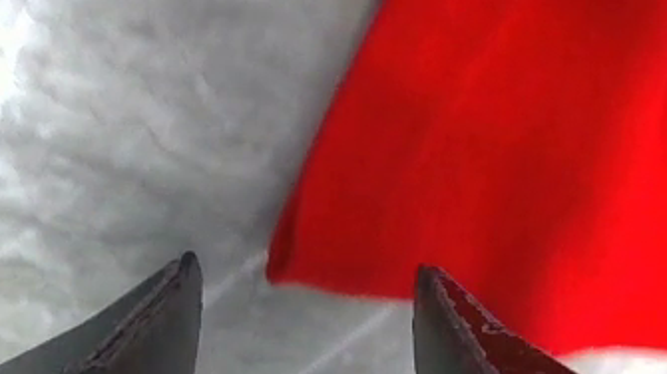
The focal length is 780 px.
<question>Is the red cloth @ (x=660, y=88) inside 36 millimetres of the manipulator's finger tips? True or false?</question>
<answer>false</answer>
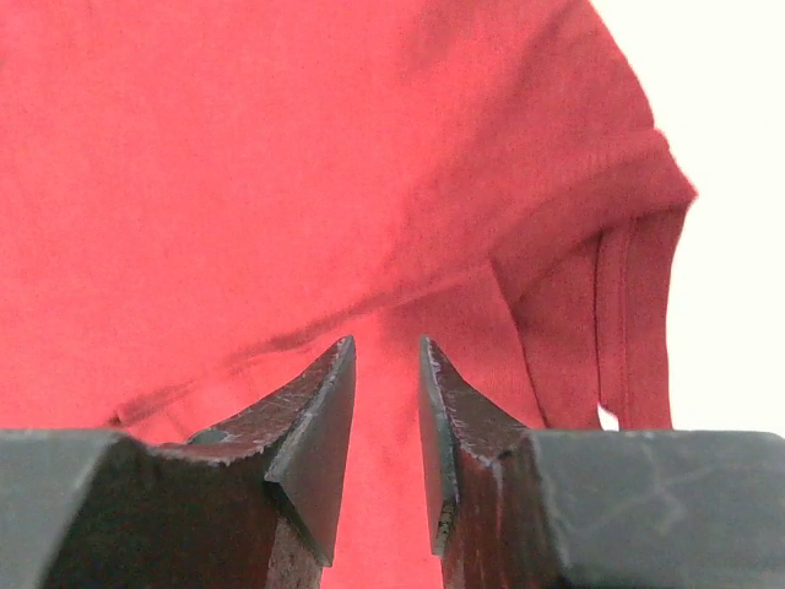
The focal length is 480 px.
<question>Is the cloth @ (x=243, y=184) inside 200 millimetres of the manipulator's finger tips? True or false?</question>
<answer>true</answer>
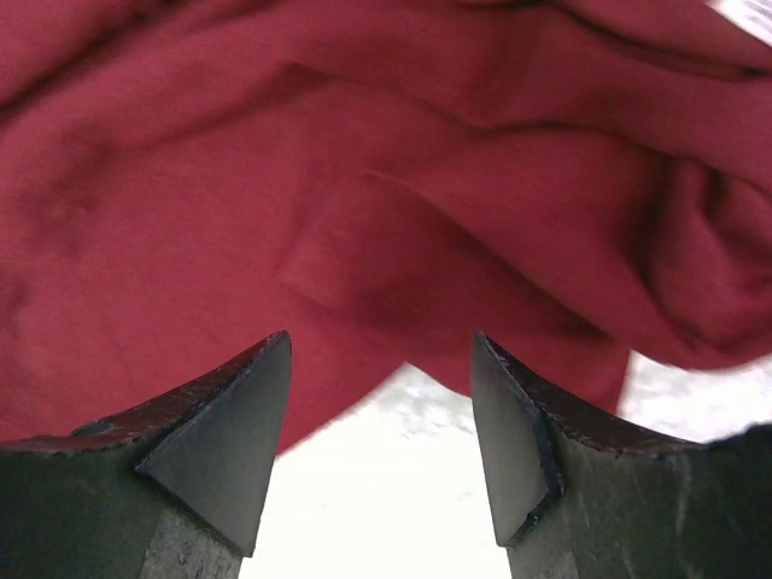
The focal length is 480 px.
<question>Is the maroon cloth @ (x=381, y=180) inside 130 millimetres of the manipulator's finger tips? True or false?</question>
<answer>true</answer>
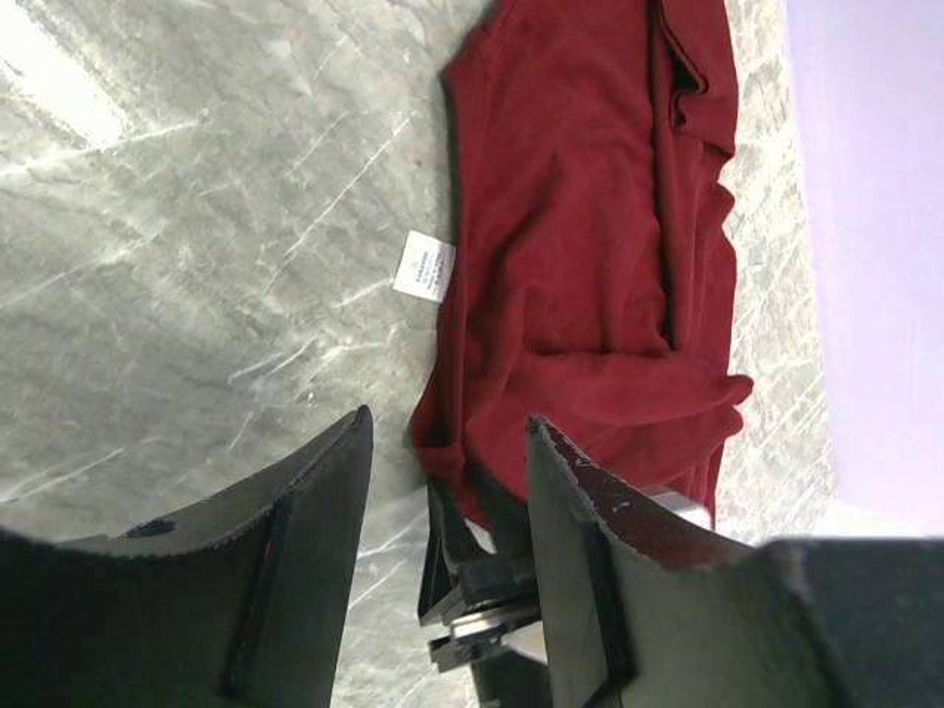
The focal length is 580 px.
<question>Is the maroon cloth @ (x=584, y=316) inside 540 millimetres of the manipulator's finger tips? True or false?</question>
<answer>true</answer>
